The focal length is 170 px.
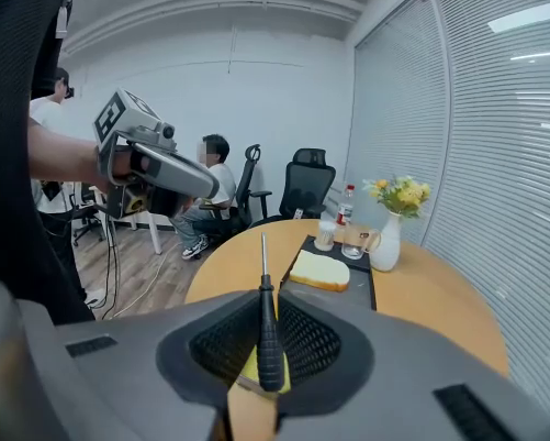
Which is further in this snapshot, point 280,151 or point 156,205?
point 280,151

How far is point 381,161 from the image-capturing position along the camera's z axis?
1.109 m

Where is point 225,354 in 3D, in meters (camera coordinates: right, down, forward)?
(-0.023, 0.064, 0.066)

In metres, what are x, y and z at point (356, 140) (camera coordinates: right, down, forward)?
(0.821, -0.798, 1.462)

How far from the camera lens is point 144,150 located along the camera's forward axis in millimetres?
135

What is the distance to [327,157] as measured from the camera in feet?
5.874

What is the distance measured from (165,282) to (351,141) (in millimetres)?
2274

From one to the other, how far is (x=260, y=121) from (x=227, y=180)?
82.4 cm

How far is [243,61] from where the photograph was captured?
54.99 inches

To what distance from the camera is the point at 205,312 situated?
67 mm

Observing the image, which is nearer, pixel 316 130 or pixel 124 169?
pixel 124 169

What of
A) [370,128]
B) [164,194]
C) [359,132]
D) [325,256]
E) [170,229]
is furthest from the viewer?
[170,229]

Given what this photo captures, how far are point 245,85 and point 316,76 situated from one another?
0.825 metres

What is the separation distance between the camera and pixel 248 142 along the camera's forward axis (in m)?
1.727

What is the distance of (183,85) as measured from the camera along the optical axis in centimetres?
143.3

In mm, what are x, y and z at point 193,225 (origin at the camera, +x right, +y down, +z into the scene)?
(-770, 57, 1476)

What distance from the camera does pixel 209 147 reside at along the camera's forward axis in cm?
130.1

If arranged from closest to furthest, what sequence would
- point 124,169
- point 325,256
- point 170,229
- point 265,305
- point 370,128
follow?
point 265,305 < point 124,169 < point 325,256 < point 370,128 < point 170,229

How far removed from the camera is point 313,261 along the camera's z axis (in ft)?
1.361

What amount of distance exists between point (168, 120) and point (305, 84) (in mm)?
1657

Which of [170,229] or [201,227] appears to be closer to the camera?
[201,227]

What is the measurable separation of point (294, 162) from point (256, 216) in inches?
30.58

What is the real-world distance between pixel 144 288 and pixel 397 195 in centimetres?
177.3
